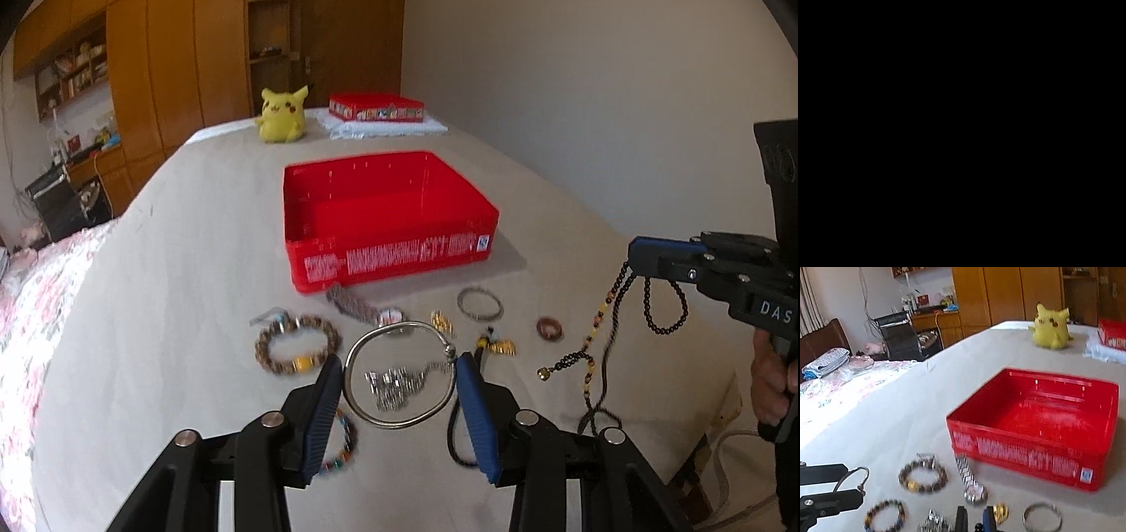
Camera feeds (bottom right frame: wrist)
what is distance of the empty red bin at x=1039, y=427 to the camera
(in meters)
Approximately 0.450 meters.

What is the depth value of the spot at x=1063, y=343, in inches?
Depth: 32.6 inches.

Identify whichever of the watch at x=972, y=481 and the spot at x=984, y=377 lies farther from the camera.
The spot at x=984, y=377 is further away.

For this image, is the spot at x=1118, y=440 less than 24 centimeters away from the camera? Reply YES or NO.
NO

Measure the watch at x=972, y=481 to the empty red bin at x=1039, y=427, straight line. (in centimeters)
Estimated: 17.6 centimeters.

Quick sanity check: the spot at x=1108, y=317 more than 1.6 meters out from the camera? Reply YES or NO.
YES

